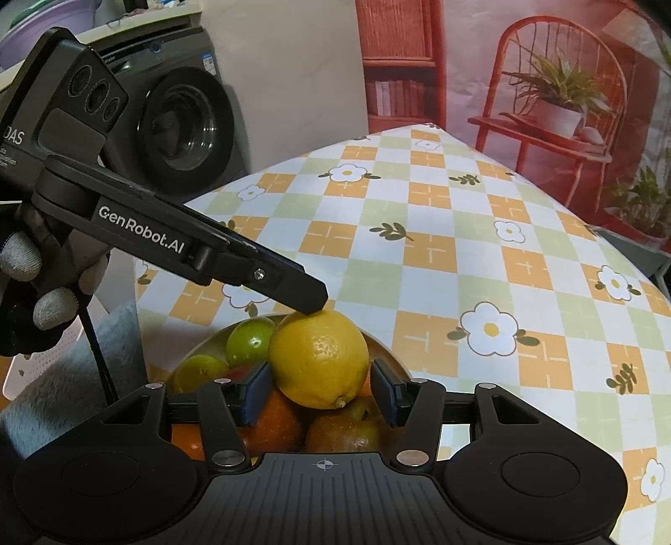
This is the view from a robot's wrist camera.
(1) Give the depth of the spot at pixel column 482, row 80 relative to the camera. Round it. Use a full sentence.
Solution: The estimated depth of the spot at pixel column 482, row 80 from the camera is 0.56 m.
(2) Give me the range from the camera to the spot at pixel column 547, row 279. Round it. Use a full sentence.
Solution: In camera coordinates, the spot at pixel column 547, row 279 has a depth of 0.27 m.
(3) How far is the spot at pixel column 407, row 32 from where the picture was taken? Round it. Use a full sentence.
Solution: The estimated depth of the spot at pixel column 407, row 32 from the camera is 0.53 m.
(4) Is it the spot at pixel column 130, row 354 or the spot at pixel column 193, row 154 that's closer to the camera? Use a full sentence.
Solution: Depth-wise, of the spot at pixel column 130, row 354 and the spot at pixel column 193, row 154, the nearer is the spot at pixel column 130, row 354.
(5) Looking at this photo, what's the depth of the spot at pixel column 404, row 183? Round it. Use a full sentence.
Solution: Looking through the camera, the spot at pixel column 404, row 183 is about 0.40 m away.
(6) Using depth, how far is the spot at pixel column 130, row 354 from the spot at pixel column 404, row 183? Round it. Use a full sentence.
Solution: A straight line from the spot at pixel column 130, row 354 to the spot at pixel column 404, row 183 would be 0.39 m long.
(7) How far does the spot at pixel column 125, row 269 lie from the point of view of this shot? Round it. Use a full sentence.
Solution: From where the picture was taken, the spot at pixel column 125, row 269 is about 0.88 m away.
